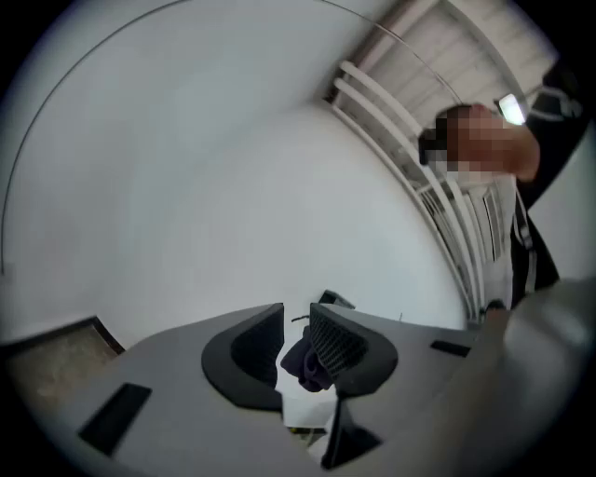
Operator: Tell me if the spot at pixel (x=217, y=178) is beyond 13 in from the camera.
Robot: yep
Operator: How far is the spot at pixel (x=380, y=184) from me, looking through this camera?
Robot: 91.9 cm
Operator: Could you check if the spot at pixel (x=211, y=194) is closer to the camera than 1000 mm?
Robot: yep
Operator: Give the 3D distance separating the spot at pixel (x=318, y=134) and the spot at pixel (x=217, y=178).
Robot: 72.8 cm
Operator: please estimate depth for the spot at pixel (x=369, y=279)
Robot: 79.5 cm
